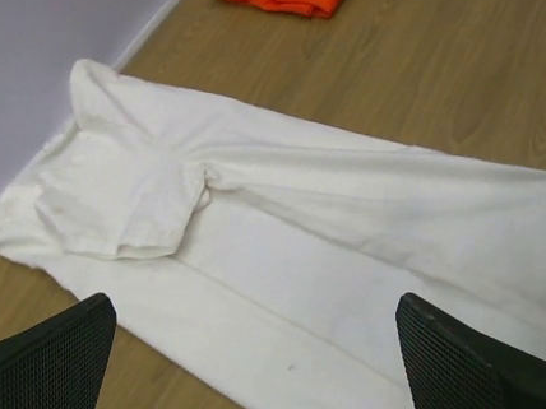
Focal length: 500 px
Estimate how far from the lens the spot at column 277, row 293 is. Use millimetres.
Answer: 434 millimetres
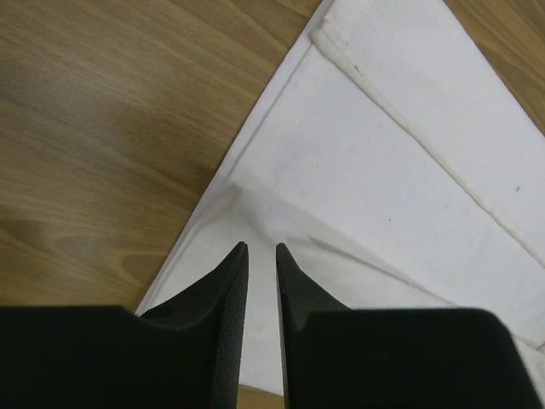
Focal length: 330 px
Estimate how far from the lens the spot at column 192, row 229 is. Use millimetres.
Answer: 205 millimetres
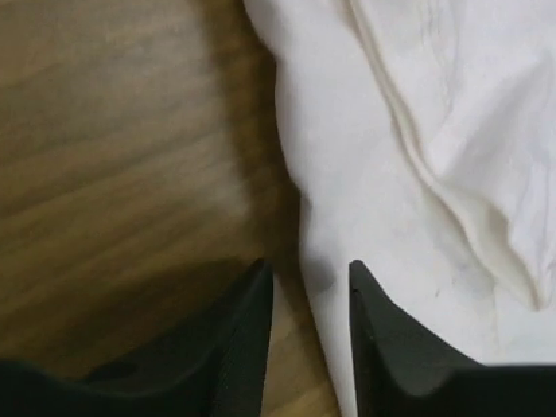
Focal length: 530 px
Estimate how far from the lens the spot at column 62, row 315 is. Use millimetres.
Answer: 126 millimetres
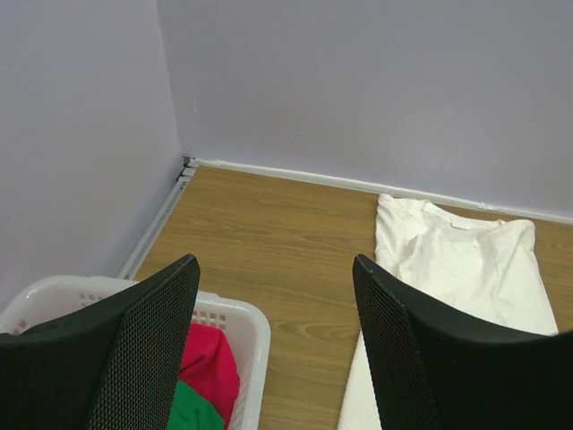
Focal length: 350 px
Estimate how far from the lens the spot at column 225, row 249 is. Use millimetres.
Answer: 555 millimetres
